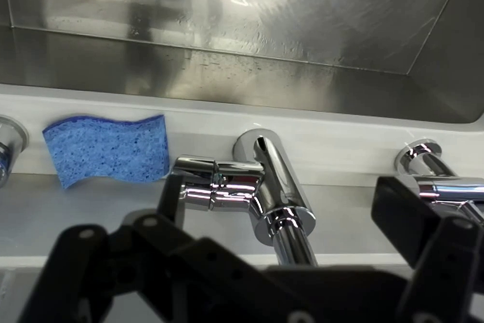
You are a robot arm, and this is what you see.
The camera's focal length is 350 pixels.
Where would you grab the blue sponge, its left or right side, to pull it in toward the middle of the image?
right
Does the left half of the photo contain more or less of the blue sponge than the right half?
more
